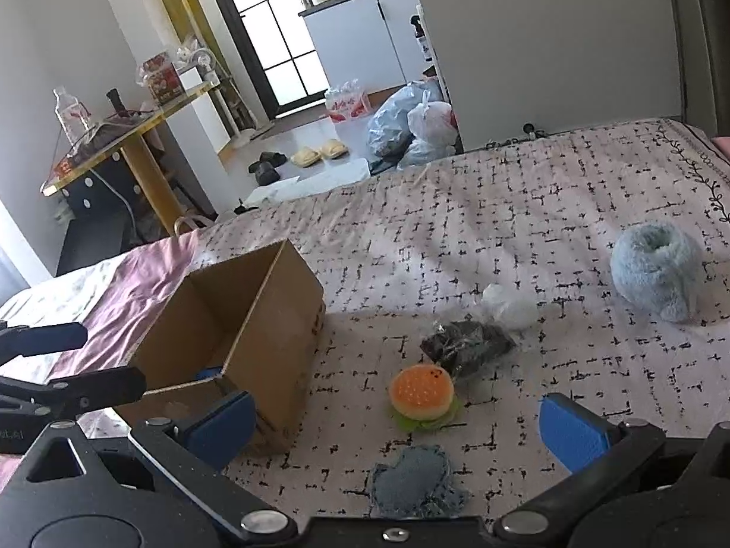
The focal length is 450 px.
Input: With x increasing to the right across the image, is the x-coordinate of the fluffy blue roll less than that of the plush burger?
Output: no
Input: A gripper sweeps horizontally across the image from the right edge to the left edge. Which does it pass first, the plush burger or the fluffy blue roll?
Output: the fluffy blue roll
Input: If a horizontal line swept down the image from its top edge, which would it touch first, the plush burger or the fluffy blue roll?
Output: the fluffy blue roll
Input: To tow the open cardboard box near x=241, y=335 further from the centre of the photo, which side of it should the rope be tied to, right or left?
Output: left
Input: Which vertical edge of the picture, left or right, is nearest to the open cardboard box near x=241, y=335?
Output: left
